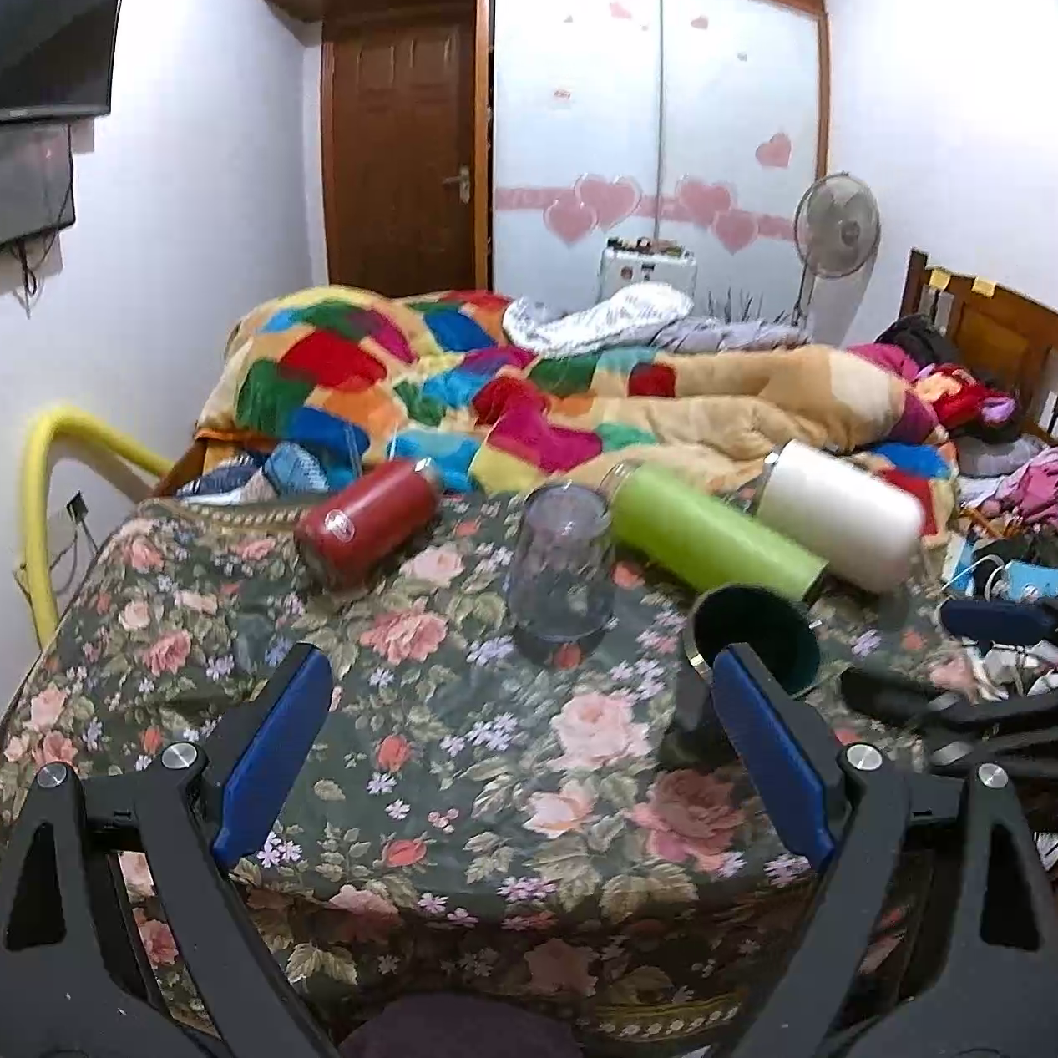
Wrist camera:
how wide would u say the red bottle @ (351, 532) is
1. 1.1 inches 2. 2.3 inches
2
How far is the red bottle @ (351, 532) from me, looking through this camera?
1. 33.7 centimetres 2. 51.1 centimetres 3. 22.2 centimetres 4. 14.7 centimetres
1
